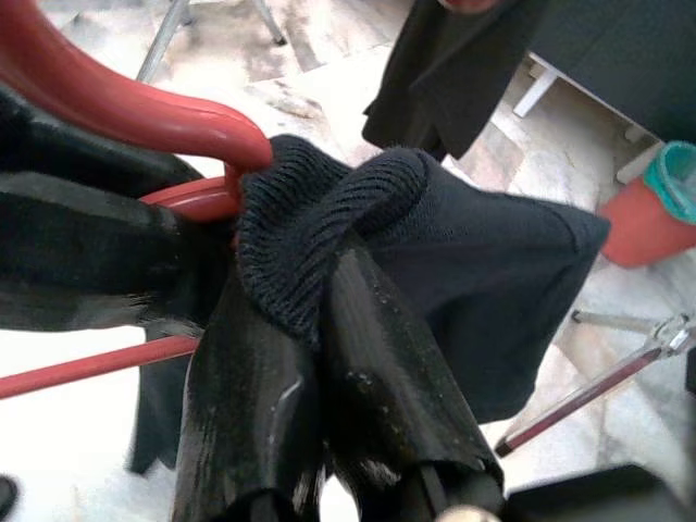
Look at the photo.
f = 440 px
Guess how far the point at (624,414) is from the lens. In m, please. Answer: It's roughly 0.854 m from the lens.
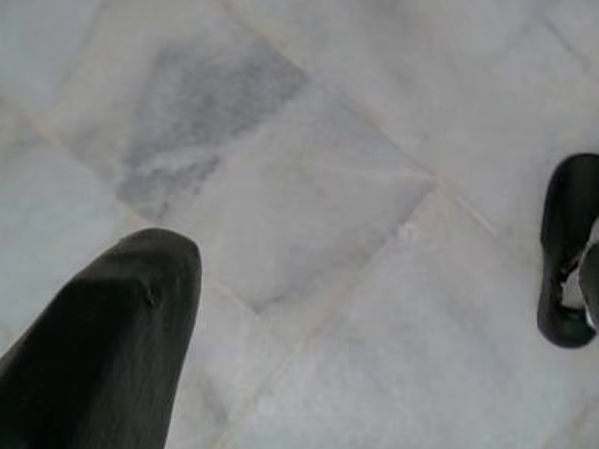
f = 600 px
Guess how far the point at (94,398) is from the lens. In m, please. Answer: It's roughly 0.063 m from the lens.
